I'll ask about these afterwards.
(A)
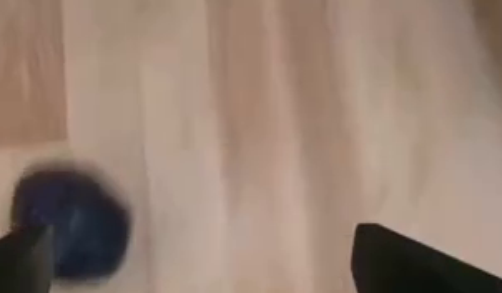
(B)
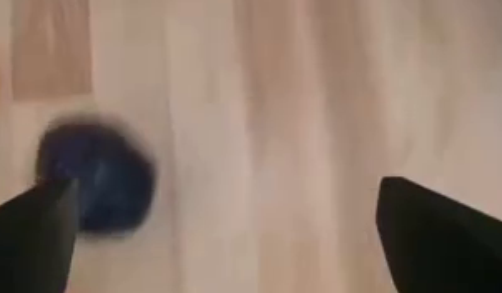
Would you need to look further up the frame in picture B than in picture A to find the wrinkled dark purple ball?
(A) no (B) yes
B

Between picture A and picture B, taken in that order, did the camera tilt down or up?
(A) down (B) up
A

